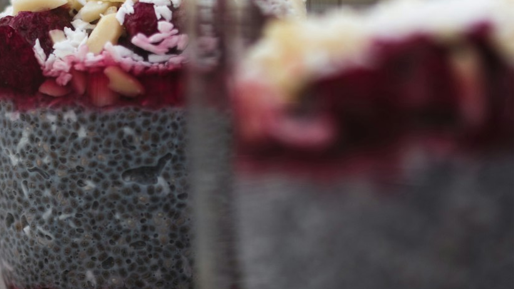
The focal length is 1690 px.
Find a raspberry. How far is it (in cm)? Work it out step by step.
Location: (39, 25)
Edge pixels: (0, 24), (69, 23)
Apparent size = √((69 − 0)² + (24 − 23)²) = 69 px
Real size ≈ 1.5 cm
Depth = focal length × real size ÷ apparent size = 1690 × 1.5 ÷ 69 = 36.7 cm
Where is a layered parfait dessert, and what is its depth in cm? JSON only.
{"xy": [98, 149], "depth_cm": 35.8}
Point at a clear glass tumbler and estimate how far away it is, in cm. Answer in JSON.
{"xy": [75, 67], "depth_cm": 35.6}
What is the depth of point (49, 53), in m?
0.358
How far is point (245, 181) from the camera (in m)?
0.293
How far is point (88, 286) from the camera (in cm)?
36.5
